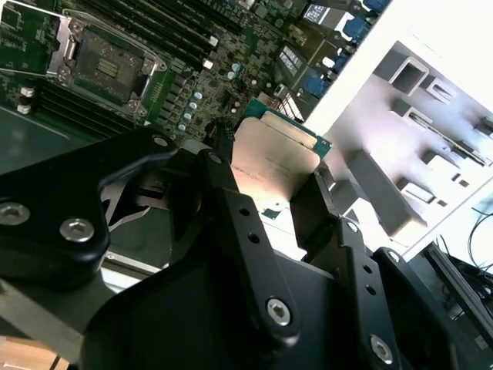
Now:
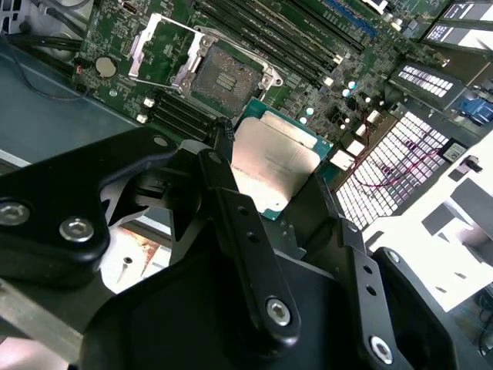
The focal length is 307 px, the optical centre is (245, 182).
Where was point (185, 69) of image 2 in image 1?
[59, 56]
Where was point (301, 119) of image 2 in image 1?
[191, 105]
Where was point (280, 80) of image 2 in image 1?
[164, 65]
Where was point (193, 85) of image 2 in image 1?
[74, 72]
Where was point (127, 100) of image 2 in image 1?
[8, 90]
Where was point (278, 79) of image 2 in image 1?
[162, 63]
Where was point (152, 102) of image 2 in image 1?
[30, 91]
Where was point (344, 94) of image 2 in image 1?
[229, 77]
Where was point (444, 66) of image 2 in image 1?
[302, 45]
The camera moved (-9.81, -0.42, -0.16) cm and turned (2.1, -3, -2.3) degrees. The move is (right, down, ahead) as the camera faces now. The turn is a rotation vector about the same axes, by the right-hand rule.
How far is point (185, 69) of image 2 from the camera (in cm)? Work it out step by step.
Same point in image 1: (59, 56)
Lens distortion: small
Corrected for the turn = (59, 56) rotated by (-2.1, 3, 2.3) degrees = (87, 66)
Parallax in x = 87 - 185 = -98 px
Pixels from centre = 87 - 245 = -158 px
Depth = (focal length * move right - pixels from centre * move ahead) / parallax = (307 * (-9.81) - (-158) * (-0.16)) / (-98) = (-3011.67 - 25.28) / (-98) = -3036.95 / (-98) = 31.0 cm
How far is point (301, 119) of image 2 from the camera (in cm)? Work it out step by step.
Same point in image 1: (191, 105)
Lens distortion: small
Corrected for the turn = (191, 105) rotated by (-2.1, 3, 2.3) degrees = (211, 116)
Parallax in x = 211 - 301 = -90 px
Pixels from centre = 211 - 245 = -34 px
Depth = (focal length * move right - pixels from centre * move ahead) / parallax = (307 * (-9.81) - (-34) * (-0.16)) / (-90) = (-3011.67 - 5.44) / (-90) = -3017.11 / (-90) = 33.5 cm
